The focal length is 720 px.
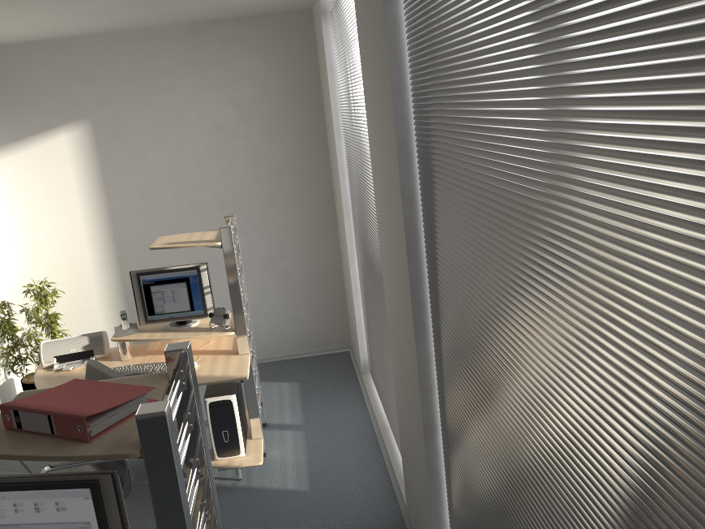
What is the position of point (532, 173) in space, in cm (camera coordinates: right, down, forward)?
(37, -19, 148)

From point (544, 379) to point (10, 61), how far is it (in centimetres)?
564

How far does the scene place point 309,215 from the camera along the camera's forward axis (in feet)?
20.8

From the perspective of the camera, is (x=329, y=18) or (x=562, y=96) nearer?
(x=562, y=96)

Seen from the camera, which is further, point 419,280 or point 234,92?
point 234,92

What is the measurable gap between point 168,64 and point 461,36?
4582 millimetres

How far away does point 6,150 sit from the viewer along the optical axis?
19.5 feet

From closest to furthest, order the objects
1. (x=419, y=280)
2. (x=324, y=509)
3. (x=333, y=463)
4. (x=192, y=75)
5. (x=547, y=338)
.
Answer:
1. (x=547, y=338)
2. (x=419, y=280)
3. (x=324, y=509)
4. (x=333, y=463)
5. (x=192, y=75)

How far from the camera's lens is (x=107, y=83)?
592cm

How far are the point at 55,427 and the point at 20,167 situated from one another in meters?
4.79

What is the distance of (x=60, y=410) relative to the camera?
5.95 feet

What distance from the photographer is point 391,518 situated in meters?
3.91

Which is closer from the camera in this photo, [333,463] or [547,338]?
[547,338]

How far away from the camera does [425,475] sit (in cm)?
306

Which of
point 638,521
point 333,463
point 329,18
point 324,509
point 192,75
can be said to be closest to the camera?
point 638,521

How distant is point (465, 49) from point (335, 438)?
3.54 m

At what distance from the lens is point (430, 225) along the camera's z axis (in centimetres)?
259

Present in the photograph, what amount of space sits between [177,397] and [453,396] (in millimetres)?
1023

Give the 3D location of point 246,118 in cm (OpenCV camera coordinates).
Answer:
(-90, -124, 610)

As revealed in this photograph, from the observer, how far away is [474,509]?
8.12 ft

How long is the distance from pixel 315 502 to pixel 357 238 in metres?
1.99

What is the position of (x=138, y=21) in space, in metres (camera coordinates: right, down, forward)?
(-1.63, -1.84, 5.44)

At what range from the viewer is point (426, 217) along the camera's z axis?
2.65 metres
